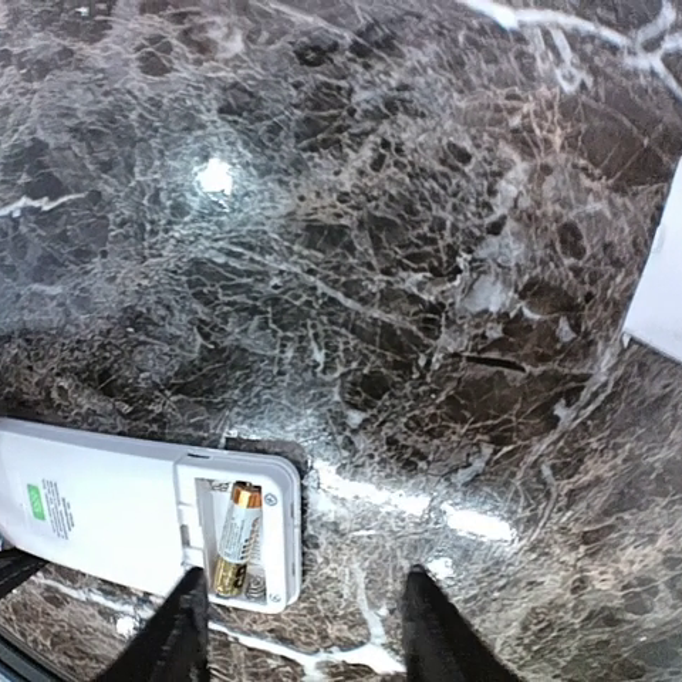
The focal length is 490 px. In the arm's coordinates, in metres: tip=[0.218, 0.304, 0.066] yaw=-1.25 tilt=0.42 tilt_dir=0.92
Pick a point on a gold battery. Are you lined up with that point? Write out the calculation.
Gold battery: pixel (246, 510)
Where the gripper would land: (347, 493)
Gap right in the image ≈ -0.028 m
Gap up in the image ≈ -0.002 m
Image right, in the arm's axes = (cos(yaw), sin(yaw)) = (cos(-1.25), sin(-1.25)) = (0.315, -0.949)
Image up, in the arm's axes = (-sin(yaw), cos(yaw)) = (0.949, 0.315)
Move = gap right × image right + gap up × image up = -0.028 × (0.315, -0.949) + (-0.002) × (0.949, 0.315) = (-0.011, 0.026) m
Target = tip + move = (0.218, 0.304) + (-0.011, 0.026) = (0.207, 0.330) m
Distance to move = √((-0.011)² + 0.026²) = 0.028 m
Lined up (within 0.02 m)? 0.028 ≥ 0.02, so no
